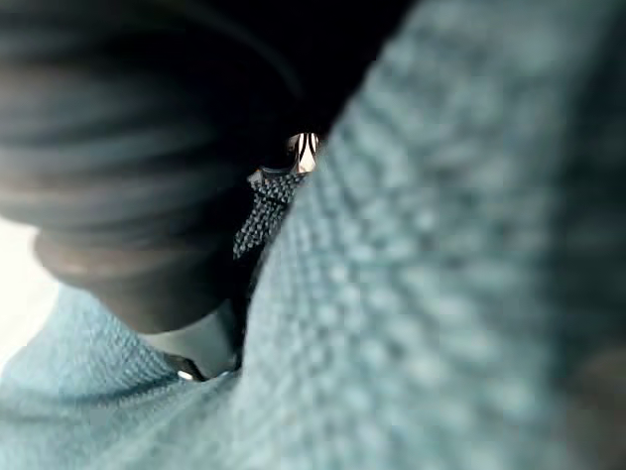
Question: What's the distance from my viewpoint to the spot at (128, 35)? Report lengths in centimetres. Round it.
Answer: 4 centimetres

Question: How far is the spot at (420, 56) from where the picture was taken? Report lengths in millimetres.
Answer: 58 millimetres

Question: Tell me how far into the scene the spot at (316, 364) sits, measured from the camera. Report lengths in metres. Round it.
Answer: 0.04 metres

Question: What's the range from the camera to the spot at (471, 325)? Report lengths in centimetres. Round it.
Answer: 3 centimetres

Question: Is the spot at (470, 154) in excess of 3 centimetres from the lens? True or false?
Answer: true

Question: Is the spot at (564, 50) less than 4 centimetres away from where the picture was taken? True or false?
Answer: false

